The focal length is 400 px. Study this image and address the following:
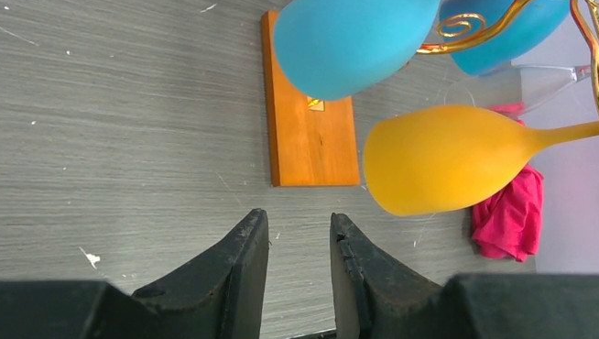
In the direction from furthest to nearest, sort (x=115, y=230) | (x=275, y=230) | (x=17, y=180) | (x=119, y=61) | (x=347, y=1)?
(x=275, y=230), (x=119, y=61), (x=115, y=230), (x=17, y=180), (x=347, y=1)

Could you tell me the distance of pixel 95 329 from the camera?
1.33 inches

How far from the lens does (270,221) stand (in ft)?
1.481

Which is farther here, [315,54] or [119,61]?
[119,61]

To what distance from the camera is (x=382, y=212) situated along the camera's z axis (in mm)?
551

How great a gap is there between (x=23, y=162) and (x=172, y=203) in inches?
5.07

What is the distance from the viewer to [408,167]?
0.275 metres

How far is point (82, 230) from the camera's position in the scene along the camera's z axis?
1.133 feet

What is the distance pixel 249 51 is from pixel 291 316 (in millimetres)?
312

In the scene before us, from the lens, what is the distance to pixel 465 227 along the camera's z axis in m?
0.652

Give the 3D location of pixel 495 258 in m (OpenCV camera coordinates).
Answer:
(0.326, 0.149, 0.650)

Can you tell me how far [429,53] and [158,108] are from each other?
26.5 centimetres

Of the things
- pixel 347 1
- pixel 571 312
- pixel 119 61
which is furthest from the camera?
pixel 119 61

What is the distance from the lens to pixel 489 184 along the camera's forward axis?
10.14 inches

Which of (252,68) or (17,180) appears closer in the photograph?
(17,180)

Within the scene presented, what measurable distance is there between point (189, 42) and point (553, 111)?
732 millimetres

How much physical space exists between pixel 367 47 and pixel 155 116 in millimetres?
252

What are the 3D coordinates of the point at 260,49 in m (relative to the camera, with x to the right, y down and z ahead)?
(-0.047, -0.144, 0.479)

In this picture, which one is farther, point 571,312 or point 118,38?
point 118,38

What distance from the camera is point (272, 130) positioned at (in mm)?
458

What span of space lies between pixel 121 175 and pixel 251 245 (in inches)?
11.97

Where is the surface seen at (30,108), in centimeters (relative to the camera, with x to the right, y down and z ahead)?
(-23.0, -5.2, 33.8)

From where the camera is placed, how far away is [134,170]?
0.378 meters
